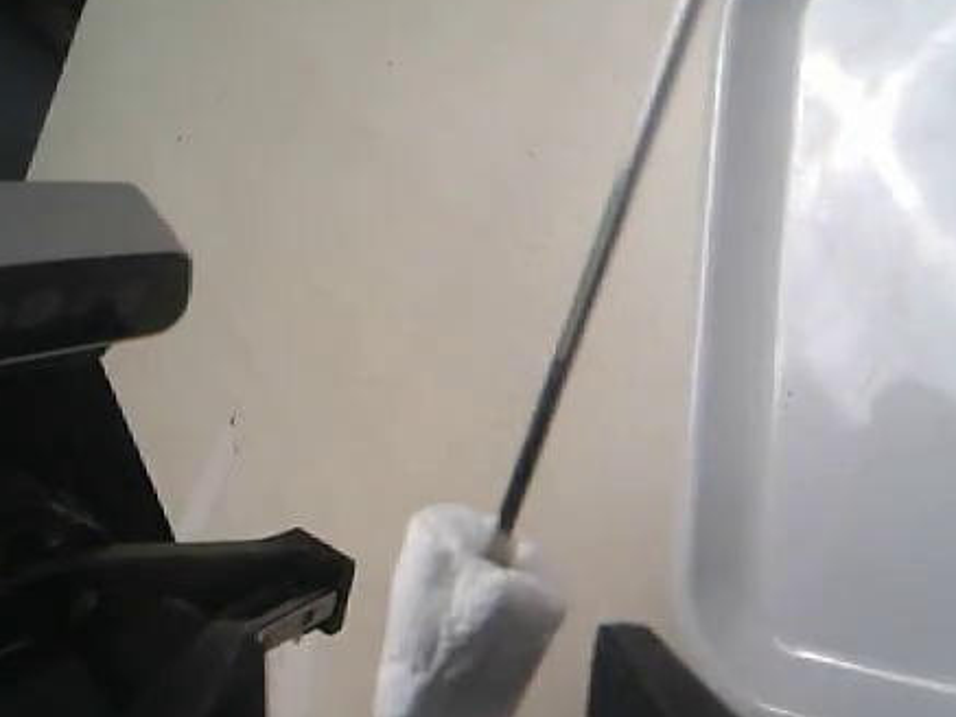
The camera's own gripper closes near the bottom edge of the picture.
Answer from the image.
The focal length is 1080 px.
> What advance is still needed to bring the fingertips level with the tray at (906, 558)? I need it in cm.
9.9cm
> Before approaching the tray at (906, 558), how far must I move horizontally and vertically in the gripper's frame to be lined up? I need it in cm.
10.0cm right, then 3.5cm down
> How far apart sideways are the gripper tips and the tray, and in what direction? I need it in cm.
10.0cm right
